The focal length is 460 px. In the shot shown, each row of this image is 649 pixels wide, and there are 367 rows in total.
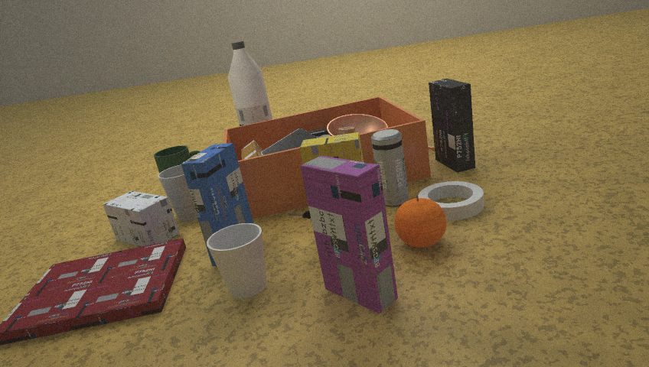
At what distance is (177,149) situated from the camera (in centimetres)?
110.2

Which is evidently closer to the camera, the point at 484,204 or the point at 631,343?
the point at 631,343

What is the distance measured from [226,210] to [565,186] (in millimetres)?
577

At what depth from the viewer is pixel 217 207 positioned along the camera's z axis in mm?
709

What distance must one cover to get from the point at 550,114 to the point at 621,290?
0.758m

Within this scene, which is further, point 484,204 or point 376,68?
point 376,68

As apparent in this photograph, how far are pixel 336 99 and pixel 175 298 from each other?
1.299 meters

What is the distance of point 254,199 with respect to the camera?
893mm

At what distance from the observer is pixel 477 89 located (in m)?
1.579

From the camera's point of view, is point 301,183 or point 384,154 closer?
point 384,154

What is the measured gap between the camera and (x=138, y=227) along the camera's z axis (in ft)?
2.781

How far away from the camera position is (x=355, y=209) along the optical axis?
1.735 feet

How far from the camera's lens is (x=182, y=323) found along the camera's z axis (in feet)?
2.057

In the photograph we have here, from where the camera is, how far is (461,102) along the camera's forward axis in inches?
35.15

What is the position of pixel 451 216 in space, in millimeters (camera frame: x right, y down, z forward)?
(208, 54, 758)

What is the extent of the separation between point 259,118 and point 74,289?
0.601m

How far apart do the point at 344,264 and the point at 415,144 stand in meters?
0.406

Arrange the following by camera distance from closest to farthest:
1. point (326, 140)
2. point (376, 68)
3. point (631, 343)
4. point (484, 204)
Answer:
point (631, 343)
point (326, 140)
point (484, 204)
point (376, 68)

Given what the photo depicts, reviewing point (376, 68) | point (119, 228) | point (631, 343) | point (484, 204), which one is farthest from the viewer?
point (376, 68)

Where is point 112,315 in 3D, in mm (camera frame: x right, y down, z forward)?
(-298, 186, 653)

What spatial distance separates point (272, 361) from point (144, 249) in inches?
15.50

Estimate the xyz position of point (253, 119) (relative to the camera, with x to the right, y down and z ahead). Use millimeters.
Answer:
(-179, -161, 1169)

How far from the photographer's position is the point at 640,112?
1.083 metres
